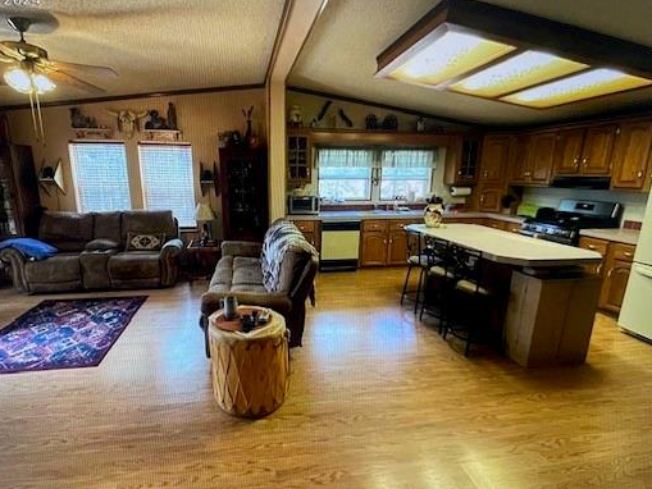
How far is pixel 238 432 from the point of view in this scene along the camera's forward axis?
208 cm

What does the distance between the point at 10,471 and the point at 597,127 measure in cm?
621

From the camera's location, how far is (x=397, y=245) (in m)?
5.80

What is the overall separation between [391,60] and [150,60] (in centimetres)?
241

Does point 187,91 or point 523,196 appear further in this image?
point 523,196

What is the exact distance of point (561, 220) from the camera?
16.1ft

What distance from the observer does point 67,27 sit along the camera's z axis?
2653 millimetres

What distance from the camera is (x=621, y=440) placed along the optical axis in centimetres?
223

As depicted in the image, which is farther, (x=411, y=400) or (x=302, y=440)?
(x=411, y=400)

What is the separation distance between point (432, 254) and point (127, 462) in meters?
3.04

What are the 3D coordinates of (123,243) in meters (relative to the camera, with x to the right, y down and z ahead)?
(-2.89, 0.00, 4.86)

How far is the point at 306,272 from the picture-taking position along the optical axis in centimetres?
279

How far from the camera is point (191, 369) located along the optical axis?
2722 mm

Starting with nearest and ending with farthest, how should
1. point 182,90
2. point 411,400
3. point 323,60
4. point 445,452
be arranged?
point 445,452 → point 411,400 → point 323,60 → point 182,90

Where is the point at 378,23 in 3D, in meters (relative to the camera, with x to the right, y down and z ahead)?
(0.39, -1.72, 3.00)

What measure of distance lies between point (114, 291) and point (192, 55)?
2.98 meters

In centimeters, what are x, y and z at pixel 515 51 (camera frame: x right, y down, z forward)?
(134, -137, 282)

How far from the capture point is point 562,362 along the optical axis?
3082 millimetres

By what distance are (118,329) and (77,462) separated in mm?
1745

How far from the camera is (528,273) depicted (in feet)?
9.83

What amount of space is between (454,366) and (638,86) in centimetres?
289

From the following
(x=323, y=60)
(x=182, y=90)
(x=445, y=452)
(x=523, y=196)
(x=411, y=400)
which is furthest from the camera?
(x=523, y=196)

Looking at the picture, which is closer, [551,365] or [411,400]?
[411,400]
